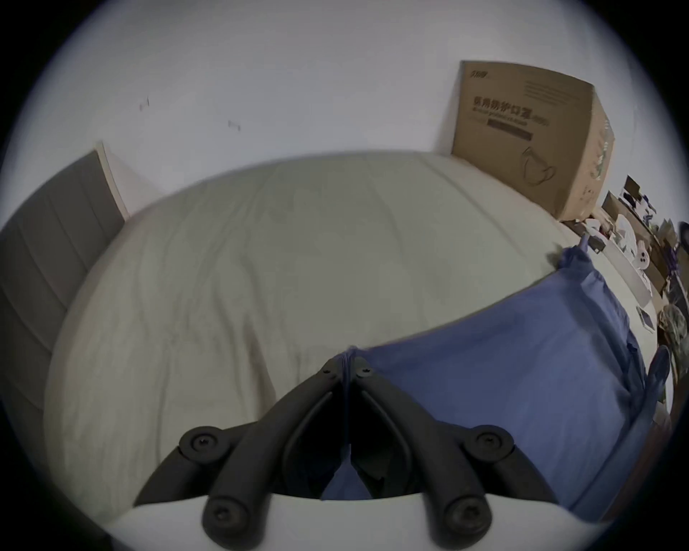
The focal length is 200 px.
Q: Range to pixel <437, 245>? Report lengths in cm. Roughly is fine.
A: 26cm.
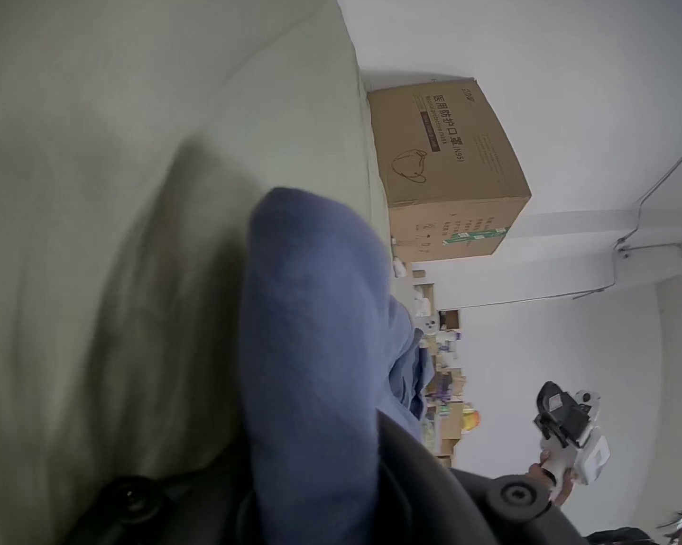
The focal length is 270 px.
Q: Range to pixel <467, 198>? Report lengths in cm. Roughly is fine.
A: 76cm.
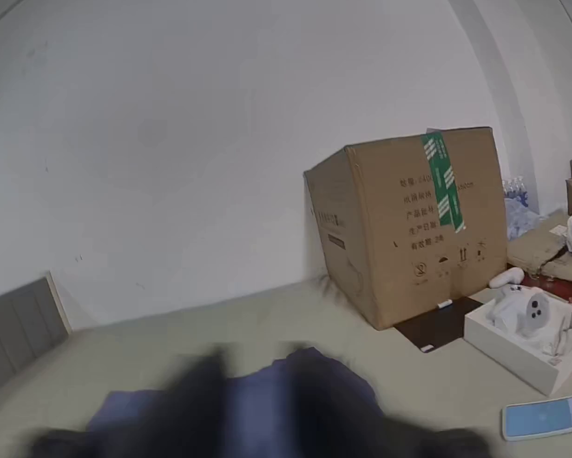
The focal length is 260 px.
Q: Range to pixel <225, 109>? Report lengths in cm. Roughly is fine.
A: 115cm.
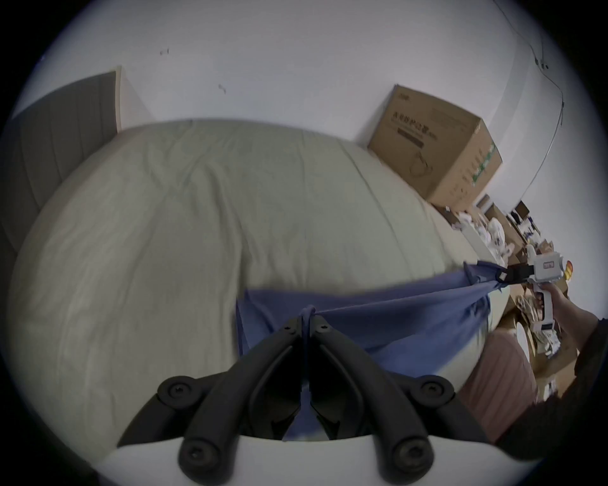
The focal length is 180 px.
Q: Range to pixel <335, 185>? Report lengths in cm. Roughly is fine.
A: 47cm.
